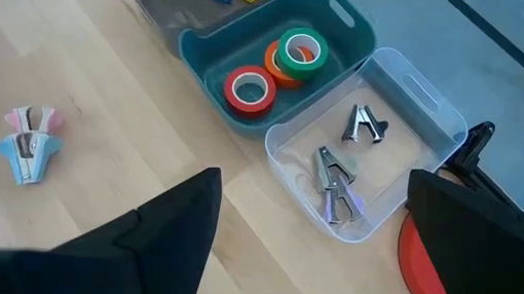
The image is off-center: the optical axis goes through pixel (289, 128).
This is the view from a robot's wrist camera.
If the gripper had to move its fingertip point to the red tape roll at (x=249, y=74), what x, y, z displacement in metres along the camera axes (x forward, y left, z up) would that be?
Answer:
(0.302, 0.057, 0.082)
